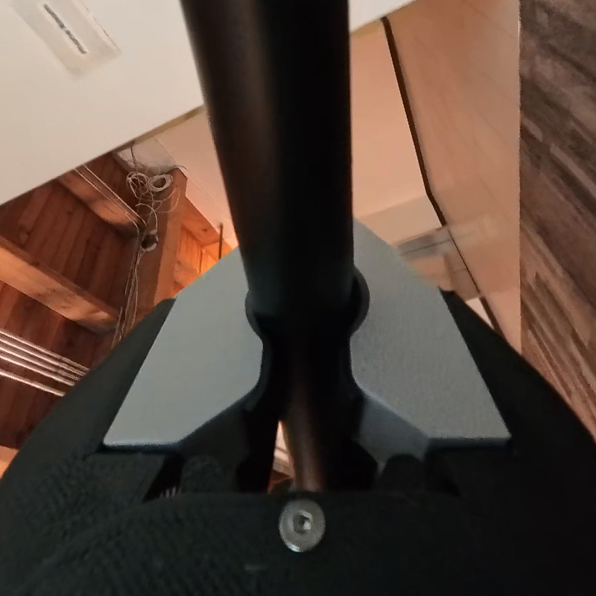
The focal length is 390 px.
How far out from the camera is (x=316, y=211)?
6.7 centimetres

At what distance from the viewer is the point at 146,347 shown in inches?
3.30

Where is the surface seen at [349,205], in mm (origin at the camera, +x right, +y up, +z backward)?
(10, 18, -72)

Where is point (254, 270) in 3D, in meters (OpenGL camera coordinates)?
(-0.009, 0.006, -0.079)

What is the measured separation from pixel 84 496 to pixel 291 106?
0.06m

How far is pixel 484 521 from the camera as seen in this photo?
54mm

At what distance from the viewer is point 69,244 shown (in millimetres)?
3604

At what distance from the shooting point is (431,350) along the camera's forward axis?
8.1 centimetres

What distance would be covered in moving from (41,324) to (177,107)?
2490mm

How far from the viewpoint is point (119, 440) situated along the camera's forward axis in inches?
2.69

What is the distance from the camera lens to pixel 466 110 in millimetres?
2320

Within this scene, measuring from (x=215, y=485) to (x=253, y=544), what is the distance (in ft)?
0.04

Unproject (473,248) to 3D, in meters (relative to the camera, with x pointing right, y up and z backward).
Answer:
(1.823, 0.547, -3.967)

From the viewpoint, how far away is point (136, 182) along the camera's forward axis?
4.60 meters

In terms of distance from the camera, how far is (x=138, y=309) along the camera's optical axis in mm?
3653
